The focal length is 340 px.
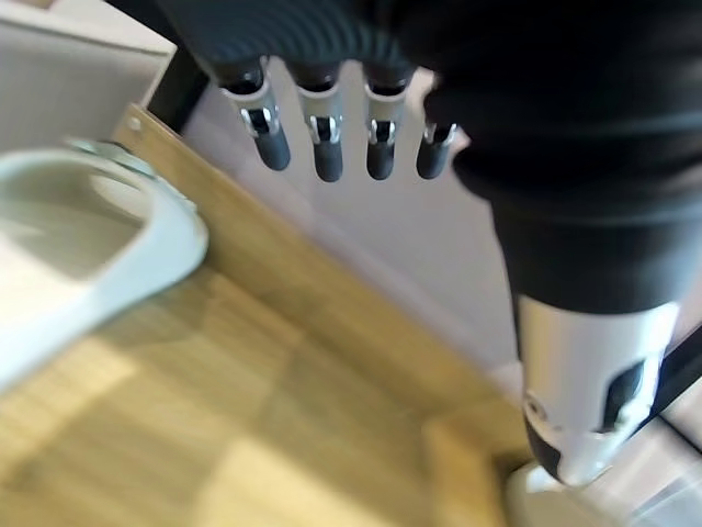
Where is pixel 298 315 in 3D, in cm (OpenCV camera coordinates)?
(-7.1, 3.9, 41.7)

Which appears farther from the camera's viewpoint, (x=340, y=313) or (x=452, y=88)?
(x=340, y=313)

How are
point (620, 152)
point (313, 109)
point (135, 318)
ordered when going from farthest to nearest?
point (135, 318) → point (313, 109) → point (620, 152)

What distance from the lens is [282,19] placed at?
0.068m

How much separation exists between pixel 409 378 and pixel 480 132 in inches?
16.05

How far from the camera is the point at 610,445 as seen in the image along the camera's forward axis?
4.41 inches

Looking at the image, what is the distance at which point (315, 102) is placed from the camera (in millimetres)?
154

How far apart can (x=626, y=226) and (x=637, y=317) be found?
26mm

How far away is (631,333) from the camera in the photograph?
7.8cm

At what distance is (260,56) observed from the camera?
7.8 centimetres

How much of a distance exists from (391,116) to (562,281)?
0.119 metres

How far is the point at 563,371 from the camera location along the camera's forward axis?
9.3 centimetres

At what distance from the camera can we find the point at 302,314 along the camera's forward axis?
41.6 cm

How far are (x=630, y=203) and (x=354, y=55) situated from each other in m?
0.058

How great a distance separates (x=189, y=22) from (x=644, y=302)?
0.112 meters

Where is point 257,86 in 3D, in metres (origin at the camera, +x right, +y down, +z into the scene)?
(-0.035, -0.069, 0.120)

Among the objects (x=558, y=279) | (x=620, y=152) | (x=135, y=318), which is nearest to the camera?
(x=620, y=152)

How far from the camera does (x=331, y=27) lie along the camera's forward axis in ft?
0.215

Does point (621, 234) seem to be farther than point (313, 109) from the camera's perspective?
No

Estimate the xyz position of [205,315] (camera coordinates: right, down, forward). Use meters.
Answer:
(-0.149, 0.031, 0.339)

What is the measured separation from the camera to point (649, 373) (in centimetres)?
9.6

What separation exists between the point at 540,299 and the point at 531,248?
16mm

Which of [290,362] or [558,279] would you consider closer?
[558,279]
